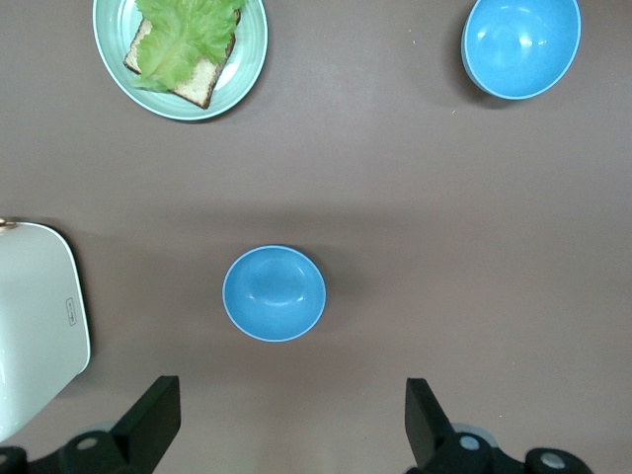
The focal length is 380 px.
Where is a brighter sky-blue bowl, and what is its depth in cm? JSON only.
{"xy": [520, 44], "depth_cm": 46.7}
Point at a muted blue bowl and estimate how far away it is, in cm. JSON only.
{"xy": [274, 292], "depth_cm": 53.9}
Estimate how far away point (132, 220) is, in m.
0.515
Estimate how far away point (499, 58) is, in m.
0.471
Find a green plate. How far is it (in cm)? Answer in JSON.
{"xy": [252, 59], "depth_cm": 45.9}
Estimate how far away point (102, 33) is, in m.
0.438
